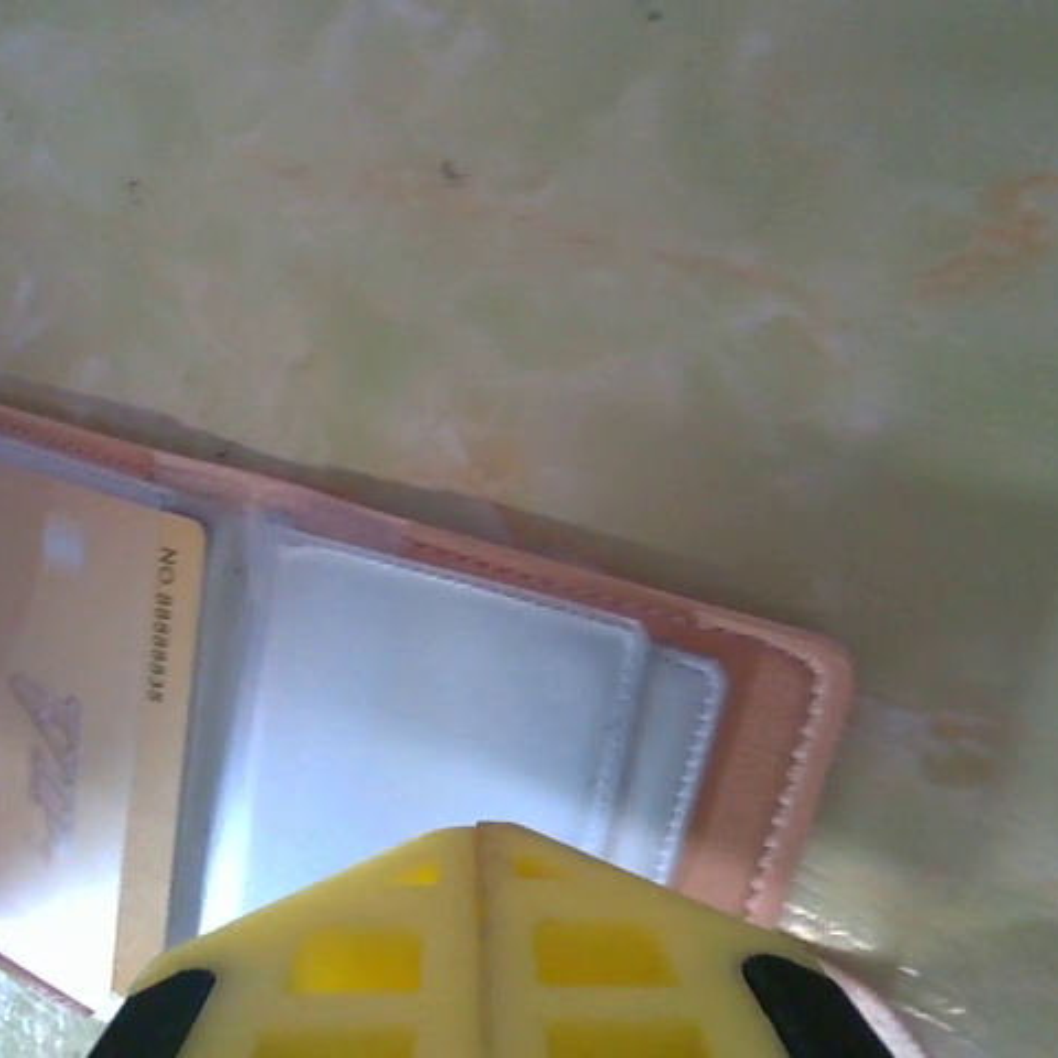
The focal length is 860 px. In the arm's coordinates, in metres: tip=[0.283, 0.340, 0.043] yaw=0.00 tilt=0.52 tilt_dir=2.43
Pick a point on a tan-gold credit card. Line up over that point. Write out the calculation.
Tan-gold credit card: at (69, 583)
Going straight down, the gripper lands at: (553, 775)
Offset right in the image ~ -0.085 m
Offset up in the image ~ 0.023 m
Image right, in the arm's axes = (cos(yaw), sin(yaw)) = (cos(0.00), sin(0.00)) = (1.000, 0.000)
Image up, in the arm's axes = (-sin(yaw), cos(yaw)) = (0.000, 1.000)
Move = offset right * image right + offset up * image up = -0.085 * (1.000, 0.000) + 0.023 * (0.000, 1.000) = (-0.085, 0.023) m
New position = tip + move = (0.283, 0.340) + (-0.085, 0.023) = (0.198, 0.363) m
Length of the move = sqrt((-0.085)**2 + 0.023**2) = 0.088 m
Lined up before moving (within 0.02 m)? 0.088 >= 0.02, so no
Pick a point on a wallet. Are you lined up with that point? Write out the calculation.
Wallet: at (186, 684)
Going straight down, the gripper lands at: (553, 775)
Offset right in the image ~ -0.060 m
Offset up in the image ~ 0.007 m
Image right, in the arm's axes = (cos(yaw), sin(yaw)) = (cos(0.00), sin(0.00)) = (1.000, 0.000)
Image up, in the arm's axes = (-sin(yaw), cos(yaw)) = (0.000, 1.000)
Move = offset right * image right + offset up * image up = -0.060 * (1.000, 0.000) + 0.007 * (0.000, 1.000) = (-0.060, 0.007) m
New position = tip + move = (0.283, 0.340) + (-0.060, 0.007) = (0.223, 0.347) m
Length of the move = sqrt((-0.060)**2 + 0.007**2) = 0.060 m
Lined up (within 0.02 m)? 0.060 >= 0.02, so no
